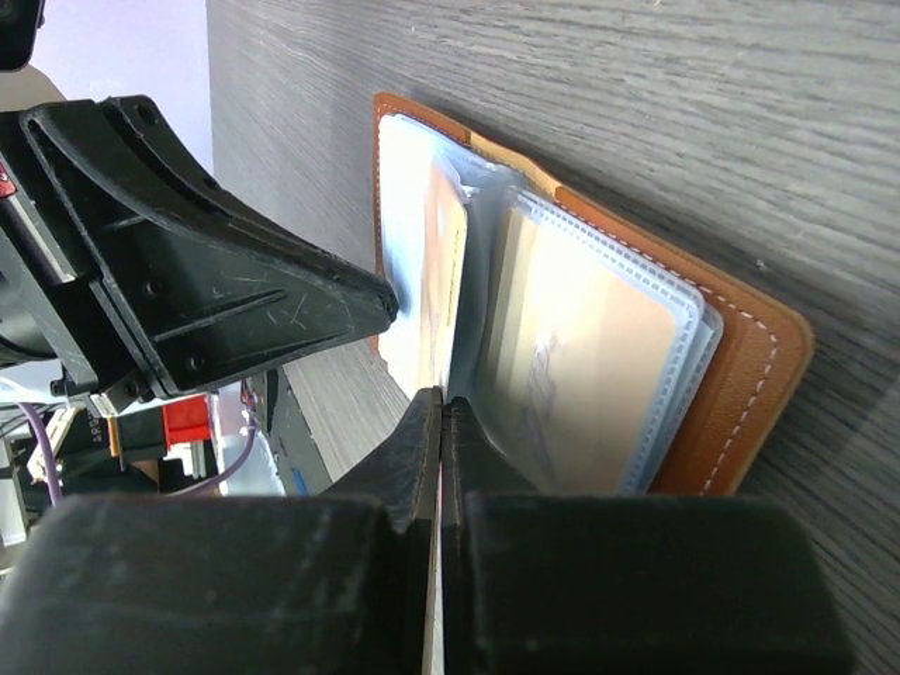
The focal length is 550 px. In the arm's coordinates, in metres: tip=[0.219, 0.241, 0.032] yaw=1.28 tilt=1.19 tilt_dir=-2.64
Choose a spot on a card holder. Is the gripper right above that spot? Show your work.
Card holder: at (764, 350)
Going straight down, the gripper lands at: (501, 394)
Gap right in the image: about 0.081 m
Gap up in the image: about 0.027 m
Image right, in the arm's axes = (cos(yaw), sin(yaw)) = (cos(1.28), sin(1.28)) = (0.287, 0.958)
Image up, in the arm's axes = (-sin(yaw), cos(yaw)) = (-0.958, 0.287)
Move = gap right * image right + gap up * image up = 0.081 * (0.287, 0.958) + 0.027 * (-0.958, 0.287) = (-0.003, 0.085) m
New position = tip + move = (0.219, 0.241) + (-0.003, 0.085) = (0.216, 0.326) m
Length of the move = sqrt((-0.003)^2 + 0.085^2) = 0.085 m
Lined up (within 0.02 m)? 0.085 >= 0.02, so no
